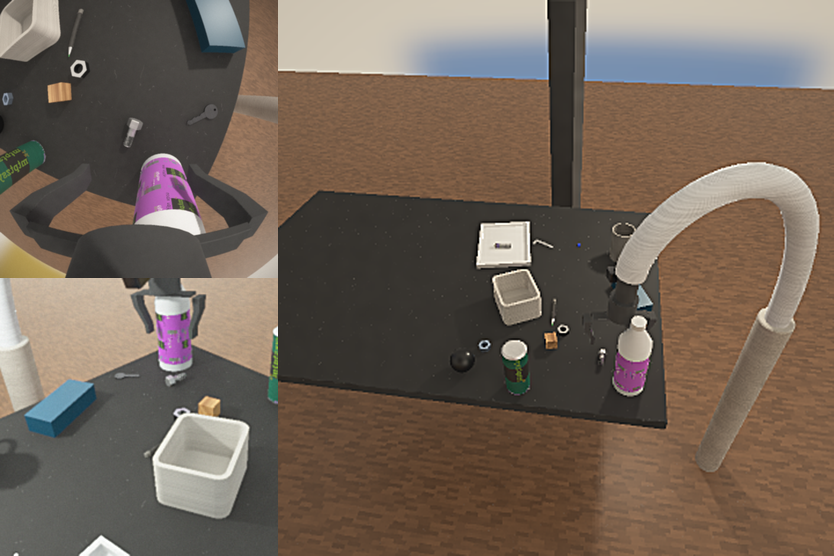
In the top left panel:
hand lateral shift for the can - 0.19 meters left
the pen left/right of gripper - left
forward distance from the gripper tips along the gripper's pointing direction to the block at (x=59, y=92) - 0.08 meters
